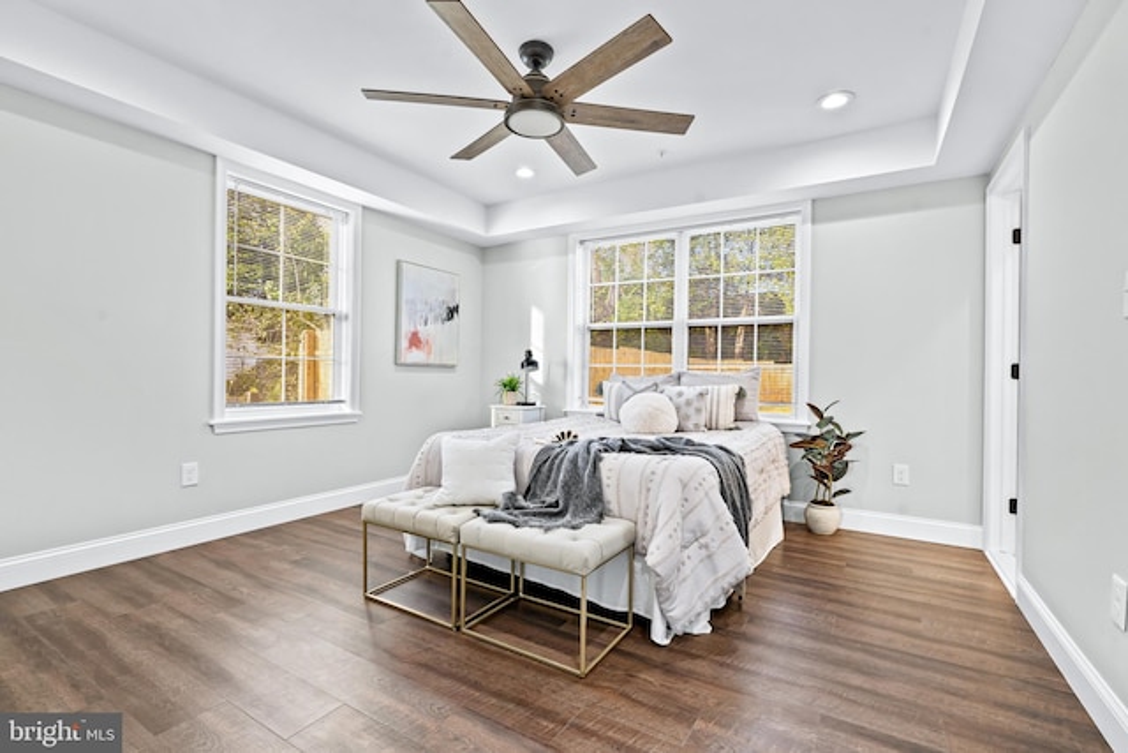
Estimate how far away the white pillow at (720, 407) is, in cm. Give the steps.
Edge pixels: (722, 384), (722, 429)
Physical size ≈ 30.6 cm
Size in pixels = 429 − 384 = 45 px
Focal length ≈ 550 px
Depth = focal length × physical size / size in pixels = 550 × 30.6 / 45 = 374.0 cm
